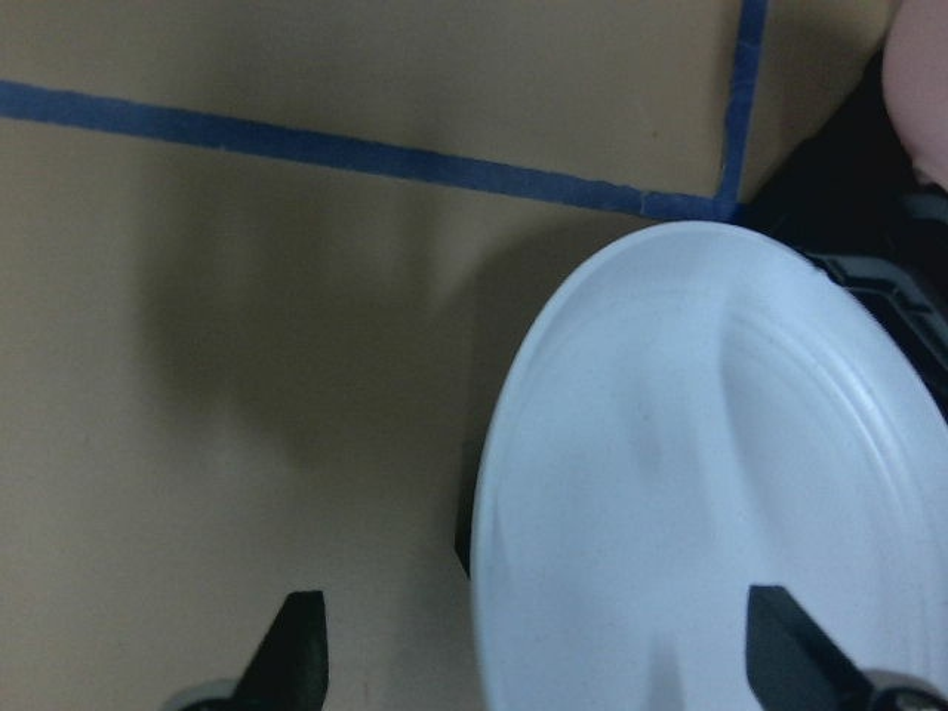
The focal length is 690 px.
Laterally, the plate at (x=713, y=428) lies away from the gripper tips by 6 centimetres right.
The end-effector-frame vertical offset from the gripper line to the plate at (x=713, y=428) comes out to 3 centimetres up.
